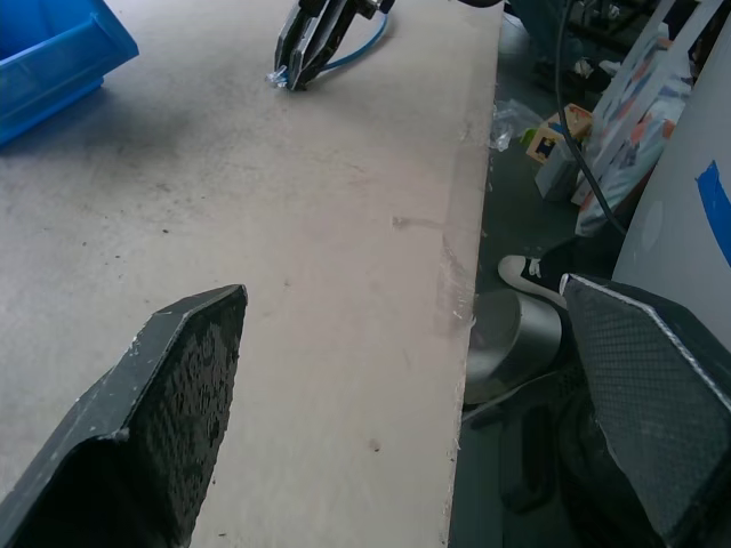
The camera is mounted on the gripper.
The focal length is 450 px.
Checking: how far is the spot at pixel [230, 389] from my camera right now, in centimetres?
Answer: 9.4 centimetres.
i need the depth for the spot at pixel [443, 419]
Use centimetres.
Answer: 19.0 centimetres.
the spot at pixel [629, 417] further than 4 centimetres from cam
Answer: Yes.
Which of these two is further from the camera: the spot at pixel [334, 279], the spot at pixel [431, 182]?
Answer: The spot at pixel [431, 182].
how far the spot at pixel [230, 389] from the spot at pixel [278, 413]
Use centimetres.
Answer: 9.3 centimetres.
